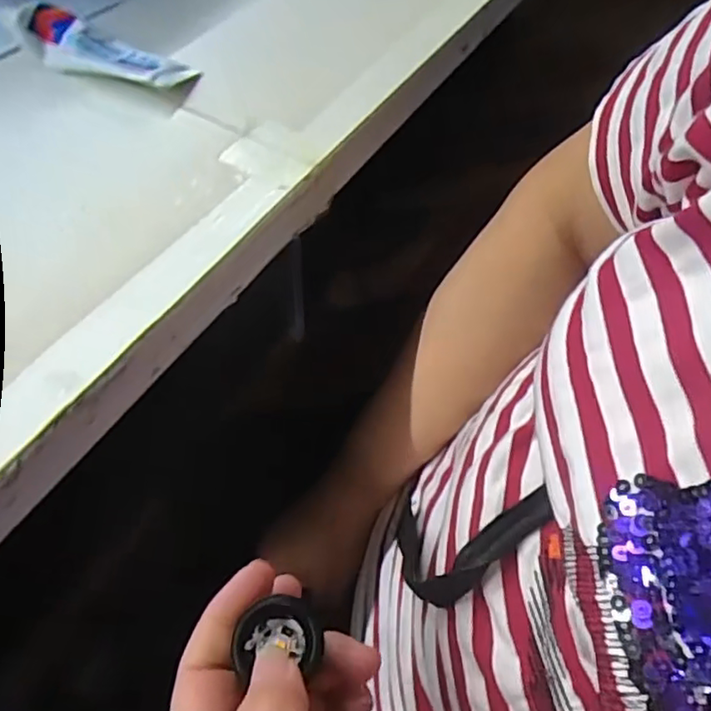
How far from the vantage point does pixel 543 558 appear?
8.72 inches

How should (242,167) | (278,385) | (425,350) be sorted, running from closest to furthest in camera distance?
1. (242,167)
2. (425,350)
3. (278,385)

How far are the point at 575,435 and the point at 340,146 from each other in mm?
207

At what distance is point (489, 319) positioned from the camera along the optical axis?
1.126 feet

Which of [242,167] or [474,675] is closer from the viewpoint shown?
[474,675]

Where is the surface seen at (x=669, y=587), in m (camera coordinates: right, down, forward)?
(0.084, 0.062, 0.159)

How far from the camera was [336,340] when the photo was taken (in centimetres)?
113.1

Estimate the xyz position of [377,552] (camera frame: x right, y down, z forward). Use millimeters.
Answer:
(13, 113, 339)

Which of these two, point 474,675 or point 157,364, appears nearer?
point 474,675

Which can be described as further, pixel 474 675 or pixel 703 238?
pixel 474 675

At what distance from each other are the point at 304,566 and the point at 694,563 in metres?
0.251

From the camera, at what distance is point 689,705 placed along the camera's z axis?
14.4 centimetres

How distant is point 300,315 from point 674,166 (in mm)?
929

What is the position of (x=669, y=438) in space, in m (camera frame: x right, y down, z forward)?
(0.090, 0.024, 0.169)

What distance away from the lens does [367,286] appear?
1.096 m

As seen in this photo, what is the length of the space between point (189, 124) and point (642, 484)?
28.7 cm

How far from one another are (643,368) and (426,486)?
179 millimetres

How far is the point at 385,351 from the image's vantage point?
3.750 feet

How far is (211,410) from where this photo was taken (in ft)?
3.558

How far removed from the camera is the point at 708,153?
0.186 metres

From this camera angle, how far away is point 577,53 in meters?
1.025

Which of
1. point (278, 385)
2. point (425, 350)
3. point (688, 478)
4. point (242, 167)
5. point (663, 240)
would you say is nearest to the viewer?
point (688, 478)

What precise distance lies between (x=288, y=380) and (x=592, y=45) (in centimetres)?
81.4
